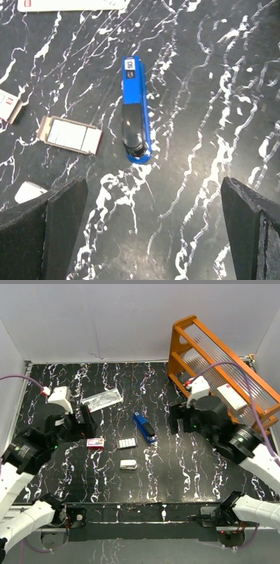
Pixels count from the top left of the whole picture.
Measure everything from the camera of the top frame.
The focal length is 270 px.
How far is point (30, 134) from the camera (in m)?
0.399
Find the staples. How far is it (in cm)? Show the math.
Pixel: (71, 134)
Edges: (40, 127), (99, 142)
Apparent size = √((99 - 40)² + (142 - 127)²) = 61 px
Actual size ≈ 9.2 cm
Depth = focal length × actual size / apparent size = 270 × 9.2 / 61 = 40.7 cm
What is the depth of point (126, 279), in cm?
36.0
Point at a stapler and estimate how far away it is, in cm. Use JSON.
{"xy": [135, 108], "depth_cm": 34.0}
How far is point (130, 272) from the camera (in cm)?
36.2
